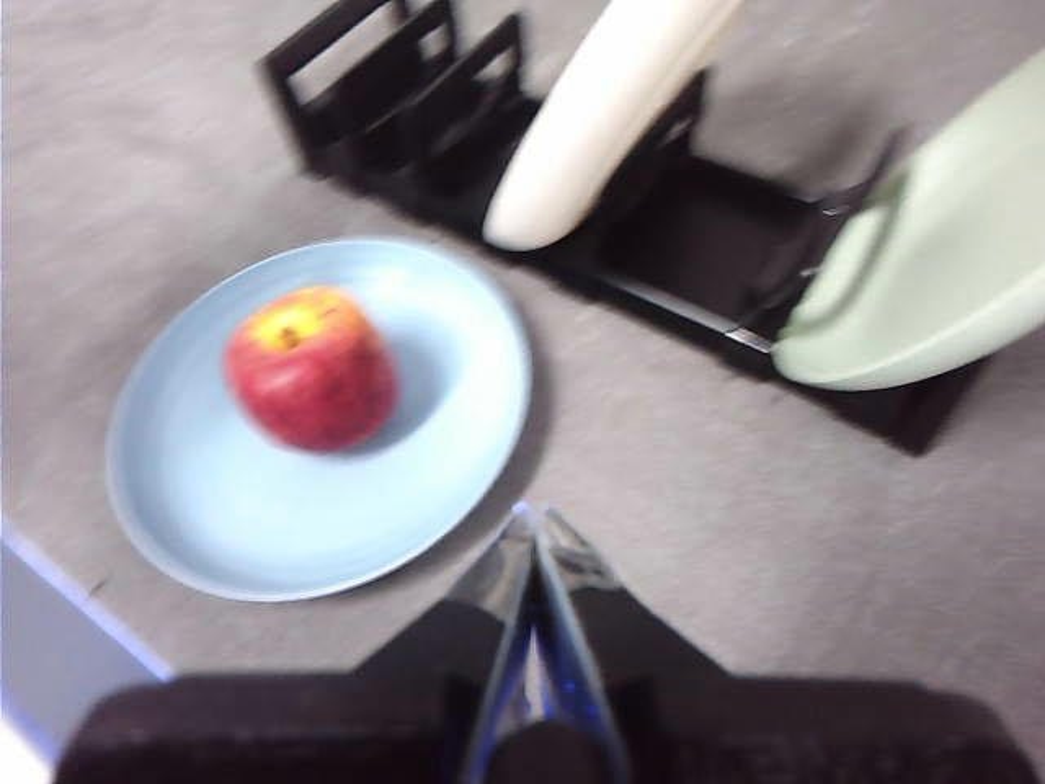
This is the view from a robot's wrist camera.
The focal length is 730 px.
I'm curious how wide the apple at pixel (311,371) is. 6.4 centimetres
